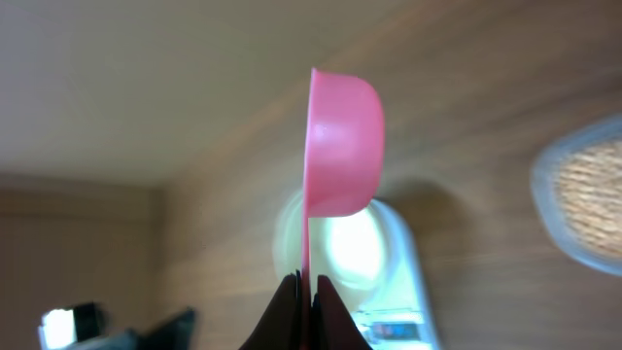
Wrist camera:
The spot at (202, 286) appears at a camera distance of 31.2 inches.
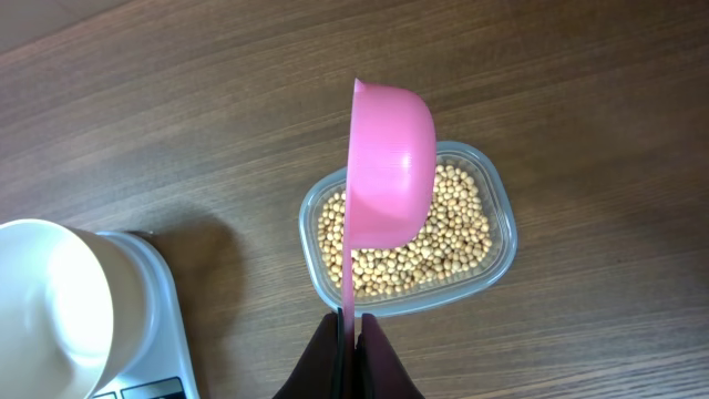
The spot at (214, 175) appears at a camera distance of 15.1 inches.
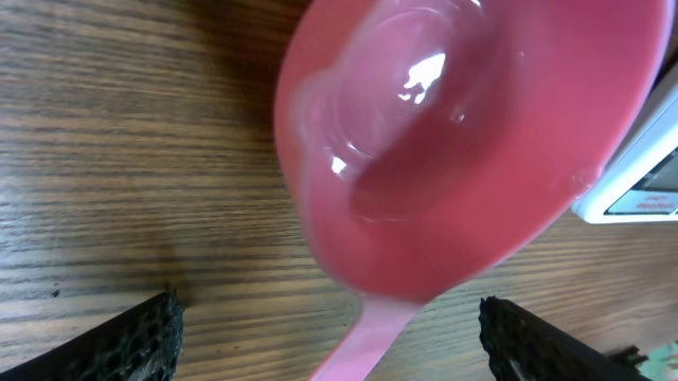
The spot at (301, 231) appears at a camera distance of 4.0 inches.
